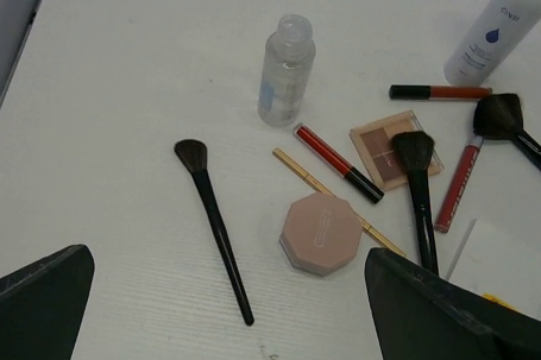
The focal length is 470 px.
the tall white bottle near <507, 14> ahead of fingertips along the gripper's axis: 28 cm.
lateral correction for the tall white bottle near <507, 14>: Right.
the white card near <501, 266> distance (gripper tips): 34 cm.
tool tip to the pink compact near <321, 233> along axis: 14 cm.
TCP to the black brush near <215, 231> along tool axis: 15 cm.
